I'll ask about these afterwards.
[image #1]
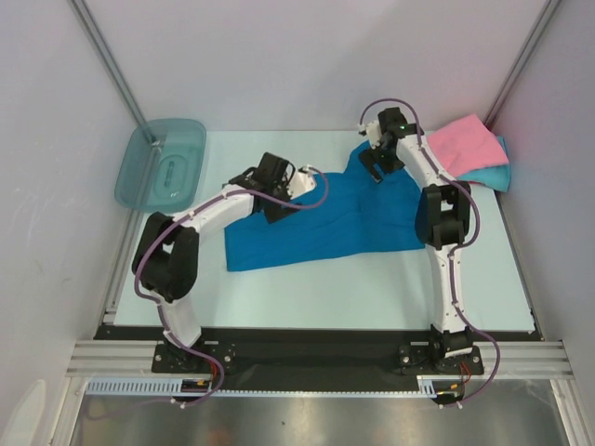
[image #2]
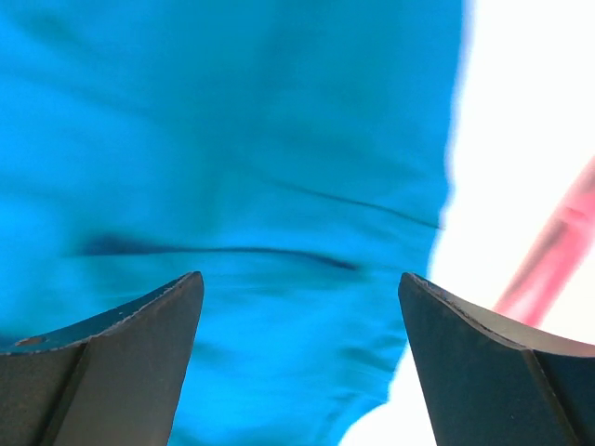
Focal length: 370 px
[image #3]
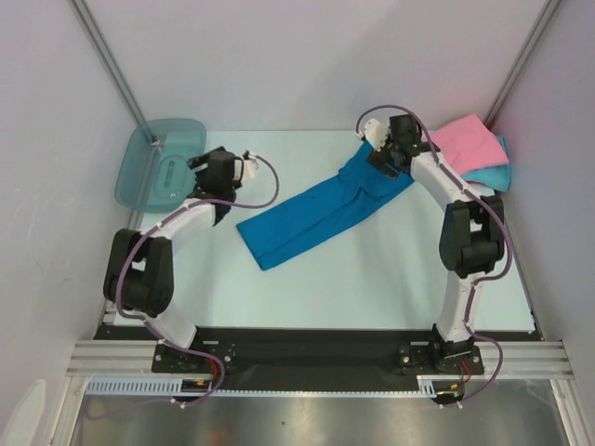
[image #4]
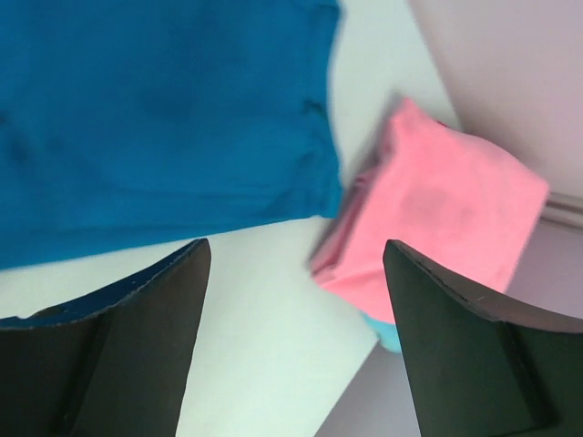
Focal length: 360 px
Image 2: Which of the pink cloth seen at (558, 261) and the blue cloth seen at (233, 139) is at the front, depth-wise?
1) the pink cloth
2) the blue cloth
2
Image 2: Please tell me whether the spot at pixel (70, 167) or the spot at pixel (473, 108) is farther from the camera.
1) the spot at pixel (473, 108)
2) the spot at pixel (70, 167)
1
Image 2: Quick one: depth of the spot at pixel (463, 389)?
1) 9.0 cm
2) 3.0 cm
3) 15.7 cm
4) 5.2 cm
1
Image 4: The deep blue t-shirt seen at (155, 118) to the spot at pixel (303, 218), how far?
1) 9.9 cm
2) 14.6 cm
2
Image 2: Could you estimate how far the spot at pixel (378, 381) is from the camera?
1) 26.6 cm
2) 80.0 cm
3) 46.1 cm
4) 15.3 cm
1
